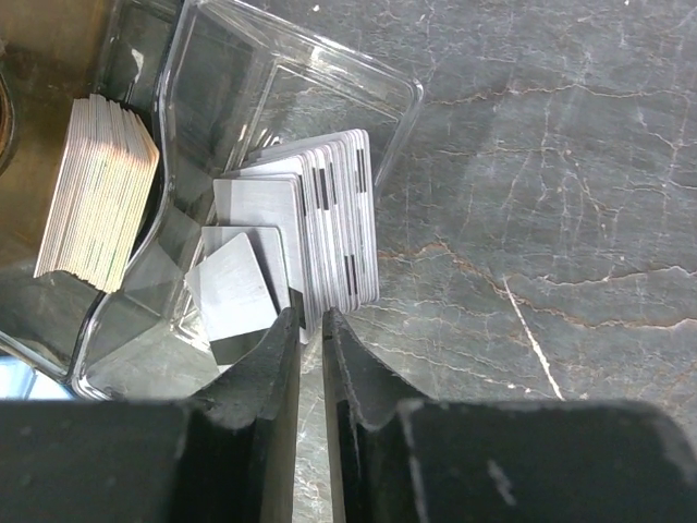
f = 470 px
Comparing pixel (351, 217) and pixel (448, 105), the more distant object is pixel (448, 105).
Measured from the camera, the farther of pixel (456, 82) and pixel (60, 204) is pixel (456, 82).
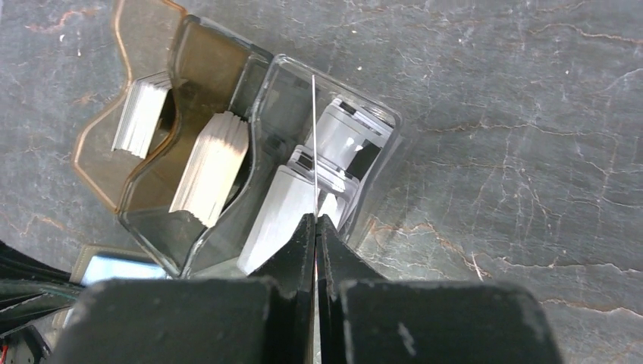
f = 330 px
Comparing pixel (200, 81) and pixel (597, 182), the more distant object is pixel (200, 81).
